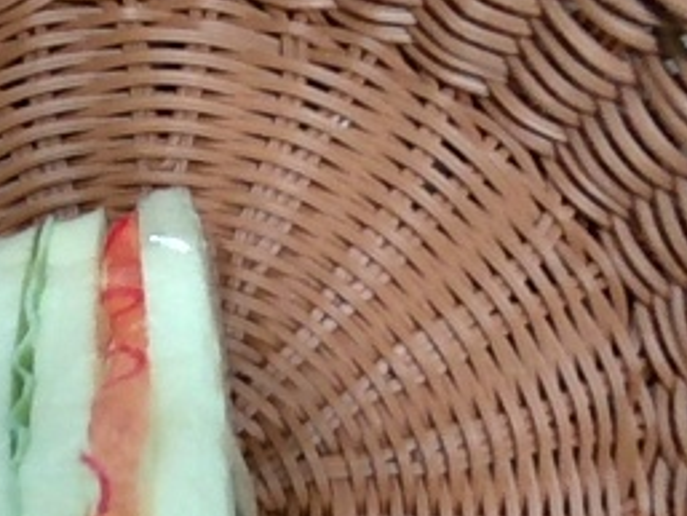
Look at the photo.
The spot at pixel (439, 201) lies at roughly 23.0 cm from the camera.
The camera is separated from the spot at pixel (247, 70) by 22.4 cm.
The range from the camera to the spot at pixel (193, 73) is 22.3 cm.
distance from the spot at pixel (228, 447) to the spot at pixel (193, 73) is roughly 8.7 cm
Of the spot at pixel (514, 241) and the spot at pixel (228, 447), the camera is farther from the spot at pixel (514, 241).
